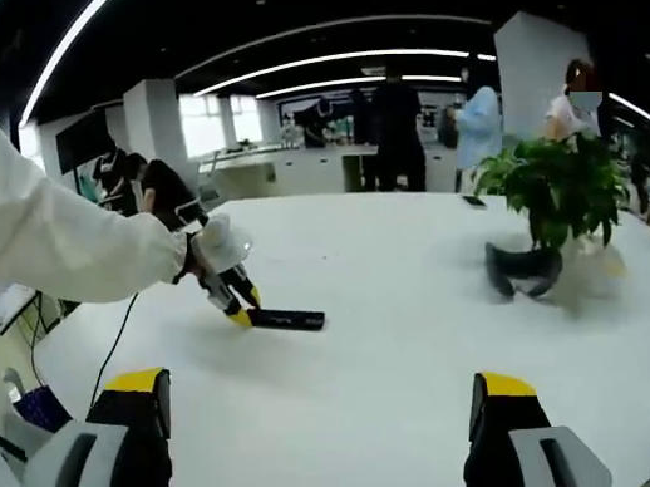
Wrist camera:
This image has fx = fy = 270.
Q: Estimate the true distance between point x=502, y=298 and point x=191, y=108. Measure in m. Just the number.
A: 4.51
Q: I'd like the distance from the camera to point x=207, y=149. Measure in m. Just the number.
A: 3.77
Q: am i right that point x=502, y=298 is further from camera than point x=191, y=108
(Y/N)
A: N
Q: Tell me whether point x=251, y=211 is closer to the camera than point x=303, y=127. (Y/N)
A: Y
Q: How far off is point x=441, y=259 from whoever took this picture (m)? Just the number.
A: 0.57
Q: Q: distance between point x=201, y=78 and point x=207, y=149 (m)? Just the number.
A: 1.25
Q: Depth reading at point x=201, y=78 (m)? Just the number.
A: 3.31
